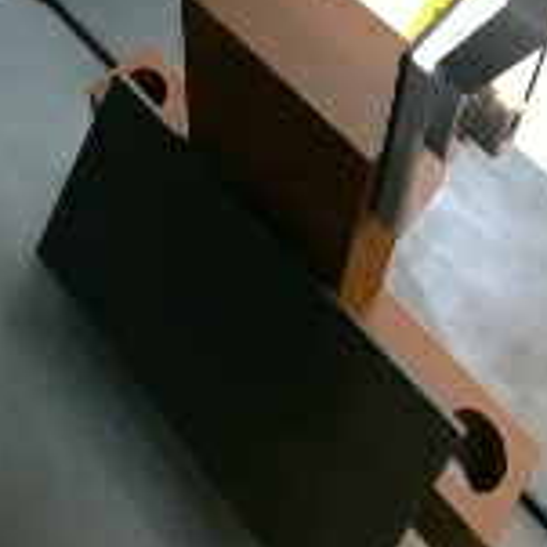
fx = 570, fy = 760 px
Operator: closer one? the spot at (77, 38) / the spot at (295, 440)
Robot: the spot at (295, 440)
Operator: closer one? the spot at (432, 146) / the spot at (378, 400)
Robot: the spot at (432, 146)
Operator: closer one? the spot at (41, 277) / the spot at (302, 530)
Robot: the spot at (302, 530)
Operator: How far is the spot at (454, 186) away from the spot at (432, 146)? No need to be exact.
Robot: It's about 34 cm.
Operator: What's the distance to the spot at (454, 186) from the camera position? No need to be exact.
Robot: About 43 cm from the camera.
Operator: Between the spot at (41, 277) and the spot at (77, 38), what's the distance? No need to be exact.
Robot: Approximately 34 cm.
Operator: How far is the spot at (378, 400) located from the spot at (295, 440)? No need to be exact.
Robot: Roughly 2 cm.
